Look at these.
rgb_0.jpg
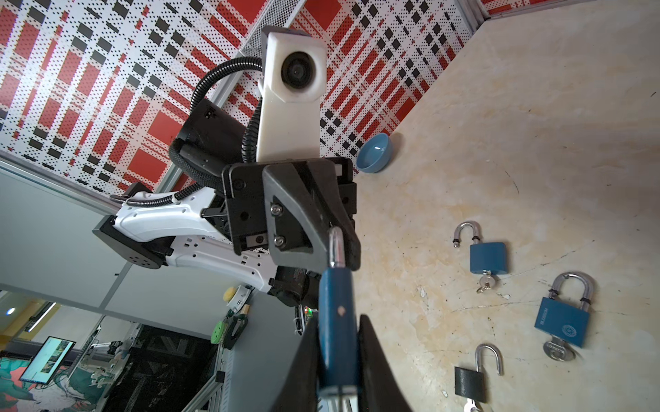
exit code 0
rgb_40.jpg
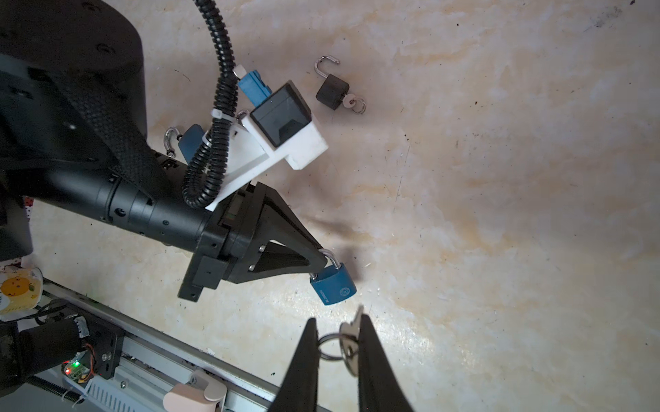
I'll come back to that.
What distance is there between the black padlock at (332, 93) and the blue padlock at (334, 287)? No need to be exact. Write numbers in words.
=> two hundred one millimetres
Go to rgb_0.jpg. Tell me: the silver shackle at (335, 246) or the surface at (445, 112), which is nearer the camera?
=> the silver shackle at (335, 246)
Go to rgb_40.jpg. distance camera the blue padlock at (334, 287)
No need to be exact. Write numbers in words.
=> two hundred twenty-two millimetres
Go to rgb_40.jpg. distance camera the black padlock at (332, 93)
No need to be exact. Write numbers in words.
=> two hundred seventy millimetres
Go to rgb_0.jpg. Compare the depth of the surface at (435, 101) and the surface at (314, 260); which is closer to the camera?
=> the surface at (314, 260)
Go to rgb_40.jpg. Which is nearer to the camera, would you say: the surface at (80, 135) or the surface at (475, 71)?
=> the surface at (80, 135)
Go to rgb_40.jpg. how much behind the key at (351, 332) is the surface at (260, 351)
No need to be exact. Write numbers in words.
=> one hundred ninety-seven millimetres
